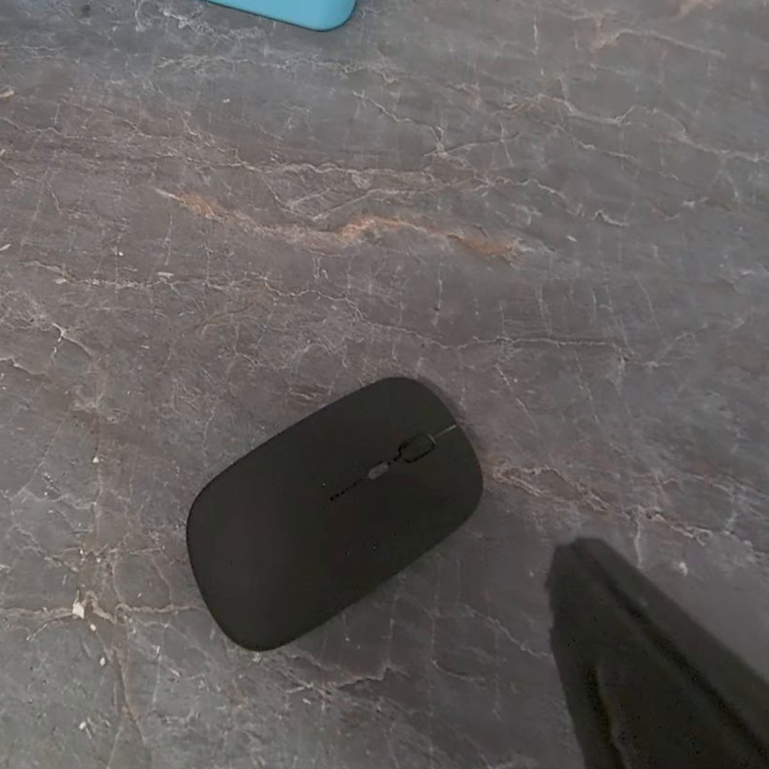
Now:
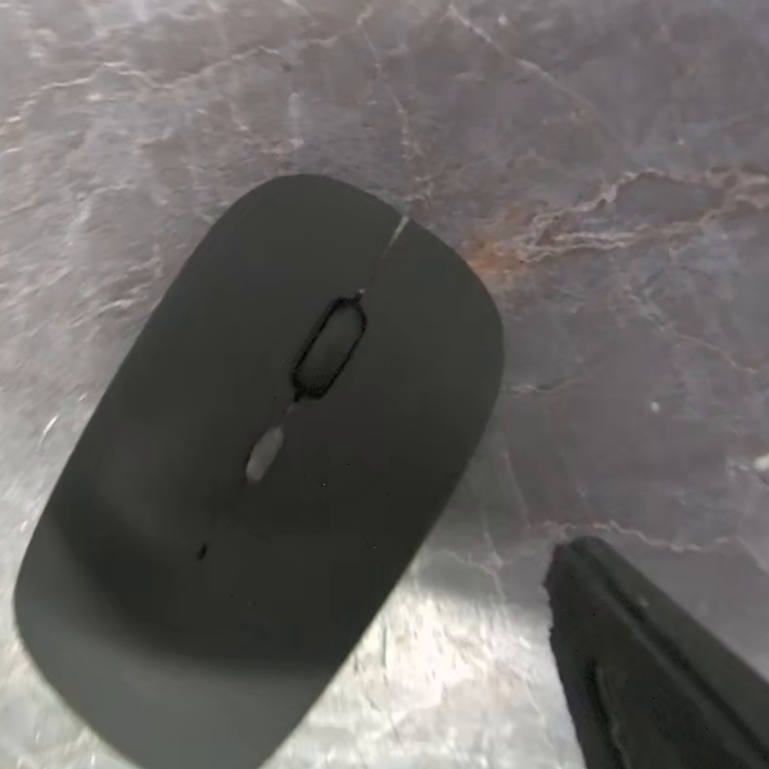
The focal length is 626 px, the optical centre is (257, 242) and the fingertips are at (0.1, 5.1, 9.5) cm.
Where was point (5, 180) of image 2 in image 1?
[274, 314]
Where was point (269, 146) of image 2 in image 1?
[402, 370]
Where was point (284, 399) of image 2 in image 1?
[391, 456]
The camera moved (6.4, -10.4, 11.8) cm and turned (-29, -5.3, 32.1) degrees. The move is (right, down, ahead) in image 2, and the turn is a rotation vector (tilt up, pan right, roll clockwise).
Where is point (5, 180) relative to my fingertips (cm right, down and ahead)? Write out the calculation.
In image 1: (274, 314)
Lens distortion: small
Corrected for the turn = (274, 314) rotated by (29, 5.3, -32.1) degrees = (279, -40)
Disparity in x = 279 - 5 = 274 px
Pixels from centre = 279 - 257 = 22 px
Depth = (focal length * move right - pixels from centre * move ahead) / disparity = (626 * 6.4 - 22 * 11.8) / 274 = (4006.4 - 259.6) / 274 = 3746.8 / 274 = 13.7 cm
Right of the camera: about -5.5 cm
Down from the camera: about -1.2 cm
From the fingertips = (right, down, depth) - fingertips = (-5.5, -1.2, 13.7) - (0.1, 5.1, 9.5) = (-5.6, -6.3, 4.2) cm
Between the fingers? no
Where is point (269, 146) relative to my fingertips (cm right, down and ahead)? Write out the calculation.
In image 1: (402, 370)
Lens distortion: small, but non-square pixels can throw off triangulation
Estimated depth: about 12.4 cm
Right of the camera = (x - centre x) * depth / focal length = (269 - 257) * 12.4 / 626 = 0.2 cm
Down from the camera = (y - centre y) * depth / focal length = (146 - 242) * 12.4 / 626 = -1.9 cm
From the fingertips = (right, down, depth) - fingertips = (0.2, -1.9, 12.4) - (0.1, 5.1, 9.5) = (0.1, -7.0, 2.9) cm
Between the fingers? no
